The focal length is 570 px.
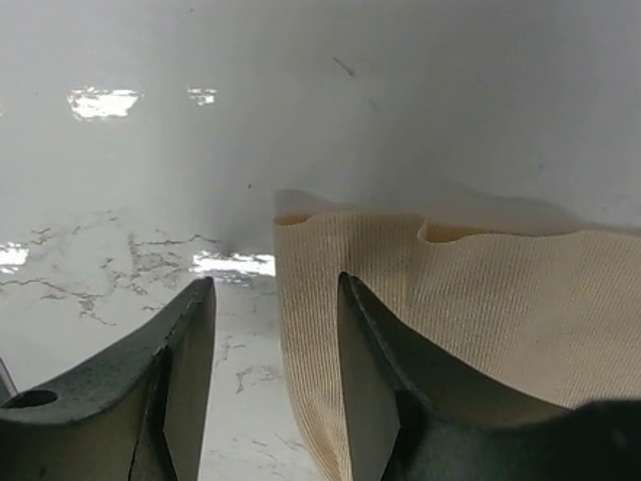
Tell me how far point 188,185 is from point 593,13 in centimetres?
9.6

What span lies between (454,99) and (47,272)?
123 millimetres

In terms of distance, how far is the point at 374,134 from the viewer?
13.0cm

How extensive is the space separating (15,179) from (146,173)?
3.7cm

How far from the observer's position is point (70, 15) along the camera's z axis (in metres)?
0.12

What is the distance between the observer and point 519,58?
118 millimetres

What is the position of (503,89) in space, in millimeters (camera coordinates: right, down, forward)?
(38, -32, 122)

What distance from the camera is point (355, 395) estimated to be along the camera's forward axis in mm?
116

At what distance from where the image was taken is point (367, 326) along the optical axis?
10.9 centimetres

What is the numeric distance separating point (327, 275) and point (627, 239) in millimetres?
73

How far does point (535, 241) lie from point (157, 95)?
0.10 m

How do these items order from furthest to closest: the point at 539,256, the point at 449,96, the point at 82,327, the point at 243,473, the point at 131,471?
1. the point at 243,473
2. the point at 82,327
3. the point at 539,256
4. the point at 449,96
5. the point at 131,471

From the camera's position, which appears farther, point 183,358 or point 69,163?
point 69,163

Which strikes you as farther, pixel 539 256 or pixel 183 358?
pixel 539 256

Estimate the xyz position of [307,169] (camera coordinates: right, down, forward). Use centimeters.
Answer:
(-0.3, -1.7, 13.7)

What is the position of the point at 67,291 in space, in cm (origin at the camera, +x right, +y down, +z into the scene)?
(-7.7, 1.5, 16.8)

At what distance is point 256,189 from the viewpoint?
141 millimetres

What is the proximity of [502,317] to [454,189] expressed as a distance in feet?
0.13

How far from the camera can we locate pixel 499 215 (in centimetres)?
14.2

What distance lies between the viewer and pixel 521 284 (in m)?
0.15

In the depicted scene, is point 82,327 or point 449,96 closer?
point 449,96

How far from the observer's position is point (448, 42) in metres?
0.12

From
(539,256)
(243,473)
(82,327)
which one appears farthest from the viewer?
(243,473)
